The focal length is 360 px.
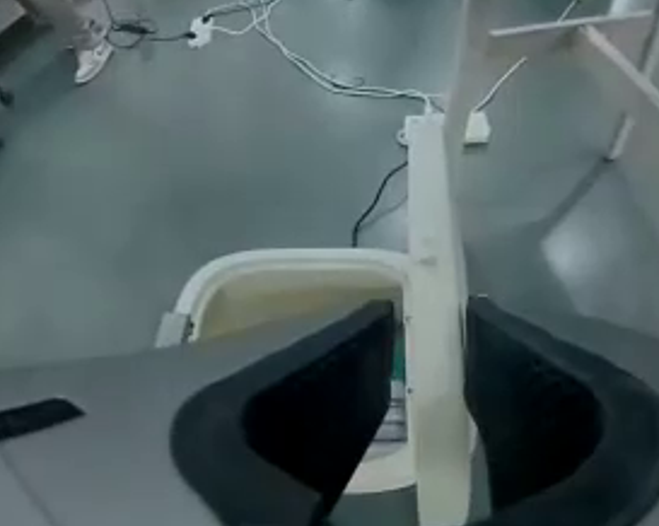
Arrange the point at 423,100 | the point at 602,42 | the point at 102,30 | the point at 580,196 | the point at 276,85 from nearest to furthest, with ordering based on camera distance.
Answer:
the point at 602,42 < the point at 580,196 < the point at 423,100 < the point at 276,85 < the point at 102,30

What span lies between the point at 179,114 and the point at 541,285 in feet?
3.929

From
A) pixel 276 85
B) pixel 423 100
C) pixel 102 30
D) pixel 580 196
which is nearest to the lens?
pixel 580 196

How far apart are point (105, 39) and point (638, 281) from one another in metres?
2.417

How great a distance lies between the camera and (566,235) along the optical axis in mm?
710

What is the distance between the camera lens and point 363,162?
3.025 feet

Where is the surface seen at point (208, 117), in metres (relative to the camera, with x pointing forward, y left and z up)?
(1.143, 0.410, 0.443)

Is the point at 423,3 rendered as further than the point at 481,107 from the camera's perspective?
Yes

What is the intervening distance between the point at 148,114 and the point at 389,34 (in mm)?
926

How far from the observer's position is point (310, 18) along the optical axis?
4.267 feet

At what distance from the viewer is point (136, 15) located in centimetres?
170.0

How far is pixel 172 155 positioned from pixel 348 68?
627 millimetres

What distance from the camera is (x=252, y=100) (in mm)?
1130

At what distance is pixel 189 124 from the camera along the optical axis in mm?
1150

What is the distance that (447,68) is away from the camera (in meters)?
0.994

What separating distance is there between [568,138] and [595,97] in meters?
0.217

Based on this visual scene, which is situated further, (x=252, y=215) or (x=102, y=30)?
(x=102, y=30)

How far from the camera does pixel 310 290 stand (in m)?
0.418

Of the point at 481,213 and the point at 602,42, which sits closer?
the point at 602,42

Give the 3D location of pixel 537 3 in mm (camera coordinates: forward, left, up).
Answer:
(1051, -822, 1018)

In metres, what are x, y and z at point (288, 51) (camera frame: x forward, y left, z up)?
(1.215, 0.187, 0.751)

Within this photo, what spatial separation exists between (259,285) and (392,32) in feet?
3.756

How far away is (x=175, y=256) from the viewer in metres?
0.939
